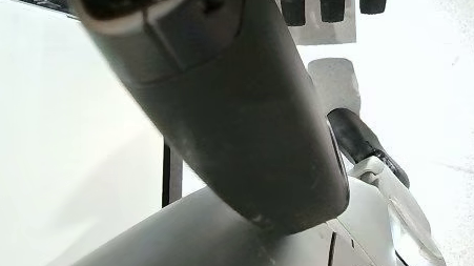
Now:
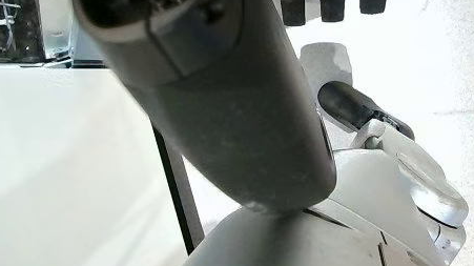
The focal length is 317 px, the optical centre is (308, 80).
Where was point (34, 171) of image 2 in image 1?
[48, 113]
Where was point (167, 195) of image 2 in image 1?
[159, 169]
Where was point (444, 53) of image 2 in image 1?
[461, 112]
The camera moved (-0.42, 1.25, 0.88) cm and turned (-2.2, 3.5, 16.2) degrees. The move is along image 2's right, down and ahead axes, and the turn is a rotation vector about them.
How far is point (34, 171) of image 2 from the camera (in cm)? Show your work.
Same point in image 1: (48, 113)
Lens distortion: small
With the camera's turn undone = (48, 113) rotated by (2.2, -3.5, -16.2) degrees = (36, 179)
Shift in y = 179 - 171 = 8 px, too small to triangulate
Estimated depth ≈ 40.1 cm
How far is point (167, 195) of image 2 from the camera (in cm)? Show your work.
Same point in image 1: (159, 169)
Lens distortion: small
With the camera's turn undone = (159, 169) rotated by (2.2, -3.5, -16.2) degrees = (167, 200)
Shift in y = 200 - 195 = 5 px, too small to triangulate
Estimated depth ≈ 62.7 cm
